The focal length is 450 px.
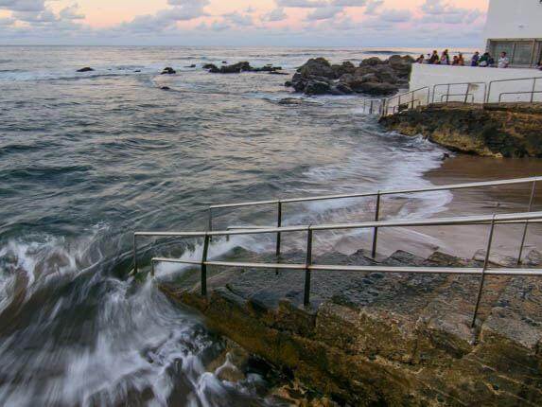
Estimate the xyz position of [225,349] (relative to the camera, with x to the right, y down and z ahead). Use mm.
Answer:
(-533, 1681, 5098)

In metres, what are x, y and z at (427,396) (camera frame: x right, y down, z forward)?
(1.25, 1.57, 3.81)

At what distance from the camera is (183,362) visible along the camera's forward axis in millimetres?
5097

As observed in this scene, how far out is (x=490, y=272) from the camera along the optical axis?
3341 mm

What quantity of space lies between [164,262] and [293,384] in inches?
141

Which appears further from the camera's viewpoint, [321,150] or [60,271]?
[321,150]

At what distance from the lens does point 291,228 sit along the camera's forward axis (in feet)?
14.7

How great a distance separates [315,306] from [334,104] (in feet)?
94.8

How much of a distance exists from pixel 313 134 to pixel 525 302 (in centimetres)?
1720

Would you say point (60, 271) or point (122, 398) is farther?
point (60, 271)

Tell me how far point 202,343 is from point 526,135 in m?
13.8

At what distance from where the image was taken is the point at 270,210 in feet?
36.0

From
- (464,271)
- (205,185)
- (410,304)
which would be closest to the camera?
(464,271)

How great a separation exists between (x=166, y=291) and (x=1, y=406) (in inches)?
93.8

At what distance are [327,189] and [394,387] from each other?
8673 mm

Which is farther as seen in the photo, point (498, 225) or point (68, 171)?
point (68, 171)

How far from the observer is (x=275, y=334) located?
462 centimetres

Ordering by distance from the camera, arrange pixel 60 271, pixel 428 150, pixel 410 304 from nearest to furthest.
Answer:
1. pixel 410 304
2. pixel 60 271
3. pixel 428 150

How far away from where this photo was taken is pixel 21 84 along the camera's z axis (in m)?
41.3

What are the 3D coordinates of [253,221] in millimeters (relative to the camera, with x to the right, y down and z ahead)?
(-416, 401, 10246)

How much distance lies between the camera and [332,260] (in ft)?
19.0

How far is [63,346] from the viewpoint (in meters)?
5.54

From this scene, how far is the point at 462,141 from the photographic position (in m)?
16.8
